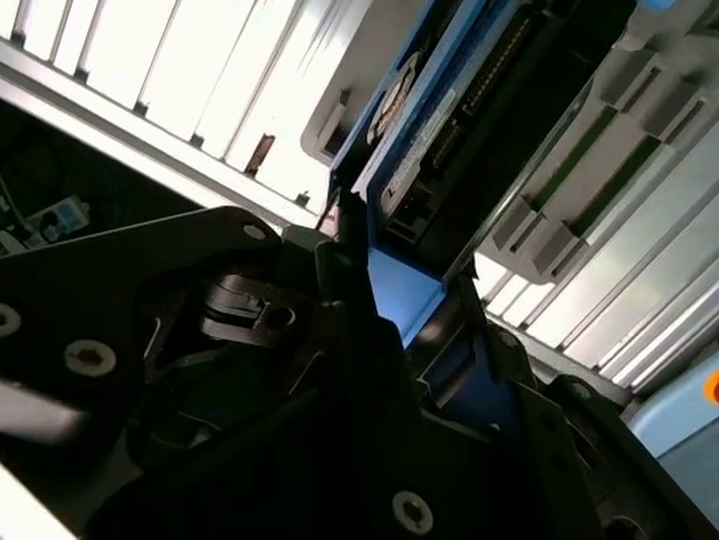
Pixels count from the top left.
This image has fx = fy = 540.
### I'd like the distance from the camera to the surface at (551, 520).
71 millimetres

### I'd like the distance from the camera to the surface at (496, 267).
399 millimetres

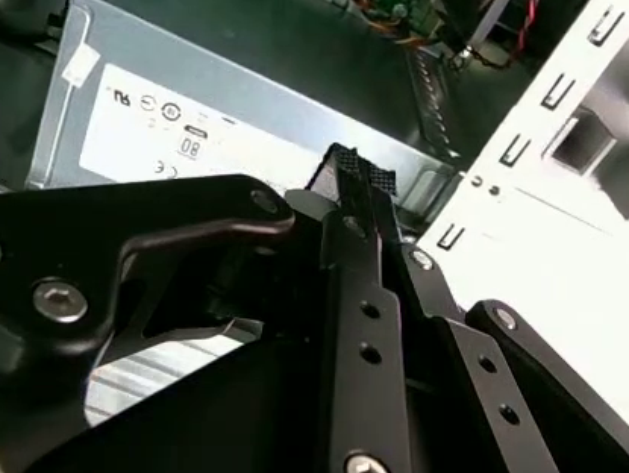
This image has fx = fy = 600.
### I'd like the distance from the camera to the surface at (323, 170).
157 millimetres

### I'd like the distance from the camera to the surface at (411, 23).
319 millimetres

